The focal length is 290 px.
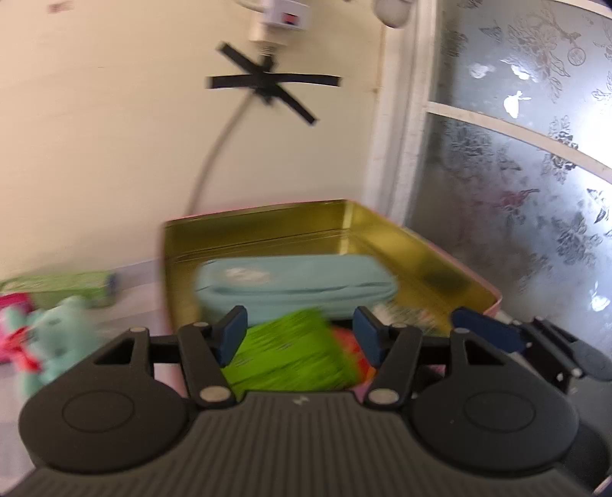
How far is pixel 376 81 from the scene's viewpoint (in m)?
0.472

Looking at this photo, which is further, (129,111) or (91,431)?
(129,111)

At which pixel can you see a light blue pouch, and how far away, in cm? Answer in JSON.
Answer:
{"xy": [295, 291], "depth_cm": 28.8}

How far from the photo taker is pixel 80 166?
27.5 cm

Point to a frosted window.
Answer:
(516, 191)

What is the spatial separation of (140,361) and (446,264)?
0.327 m

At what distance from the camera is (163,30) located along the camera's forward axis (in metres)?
0.252

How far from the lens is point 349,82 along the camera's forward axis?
44.4 centimetres

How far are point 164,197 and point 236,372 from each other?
27.6cm

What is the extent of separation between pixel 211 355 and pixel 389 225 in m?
0.356

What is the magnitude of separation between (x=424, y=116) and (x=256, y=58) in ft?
1.056

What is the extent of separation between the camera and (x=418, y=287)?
35.3cm

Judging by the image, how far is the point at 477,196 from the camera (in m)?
0.431

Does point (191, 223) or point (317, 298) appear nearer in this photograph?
point (317, 298)

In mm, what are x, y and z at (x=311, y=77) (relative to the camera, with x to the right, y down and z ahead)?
(19, -271, 401)

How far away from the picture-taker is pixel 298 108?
416mm

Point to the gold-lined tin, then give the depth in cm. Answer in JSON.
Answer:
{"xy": [383, 226], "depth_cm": 40.7}

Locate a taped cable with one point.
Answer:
[210, 158]

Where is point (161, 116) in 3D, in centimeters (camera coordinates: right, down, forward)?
(-17.7, -16.9, 31.1)

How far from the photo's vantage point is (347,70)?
1.407 ft

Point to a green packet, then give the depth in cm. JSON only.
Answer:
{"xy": [291, 352], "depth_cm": 20.9}

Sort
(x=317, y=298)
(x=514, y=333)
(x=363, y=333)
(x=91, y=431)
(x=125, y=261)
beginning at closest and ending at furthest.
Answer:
(x=91, y=431), (x=363, y=333), (x=514, y=333), (x=317, y=298), (x=125, y=261)

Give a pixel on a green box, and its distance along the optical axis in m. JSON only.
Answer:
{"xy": [57, 287], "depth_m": 0.264}
